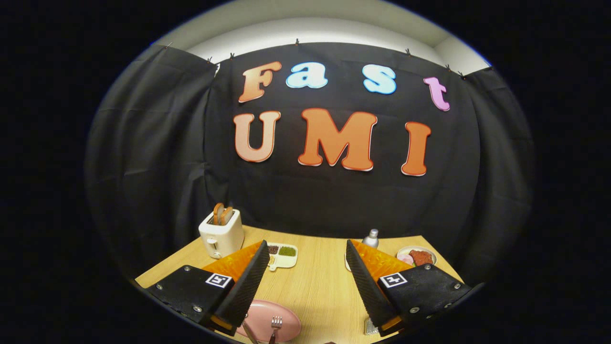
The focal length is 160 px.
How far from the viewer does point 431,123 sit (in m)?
0.576

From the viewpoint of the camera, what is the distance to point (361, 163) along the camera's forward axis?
0.693 m

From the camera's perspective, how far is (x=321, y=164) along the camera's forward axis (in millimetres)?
738

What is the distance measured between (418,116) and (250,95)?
3.096 feet

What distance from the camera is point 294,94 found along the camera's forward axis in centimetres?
70.8

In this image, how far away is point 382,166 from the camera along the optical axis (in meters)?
0.674

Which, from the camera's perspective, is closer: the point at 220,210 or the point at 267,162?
the point at 220,210

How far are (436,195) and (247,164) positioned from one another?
1.069 meters

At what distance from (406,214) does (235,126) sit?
111.5 centimetres

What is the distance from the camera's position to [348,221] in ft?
2.477

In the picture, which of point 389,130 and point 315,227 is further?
point 315,227

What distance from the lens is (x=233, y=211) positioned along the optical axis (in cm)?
59.3

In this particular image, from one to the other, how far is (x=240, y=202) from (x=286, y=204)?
1.041 ft

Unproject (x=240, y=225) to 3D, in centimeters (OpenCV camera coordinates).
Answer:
(-29.8, 23.2, 60.4)

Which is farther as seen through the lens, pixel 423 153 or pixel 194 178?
pixel 194 178

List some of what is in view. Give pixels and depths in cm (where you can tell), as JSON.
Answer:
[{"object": "pale wooden table", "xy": [314, 286], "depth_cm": 37.9}, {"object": "round pink plate", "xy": [286, 317]}]

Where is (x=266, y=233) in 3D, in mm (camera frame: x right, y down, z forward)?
(-216, 315, 719)

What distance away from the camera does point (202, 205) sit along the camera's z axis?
88.7 centimetres
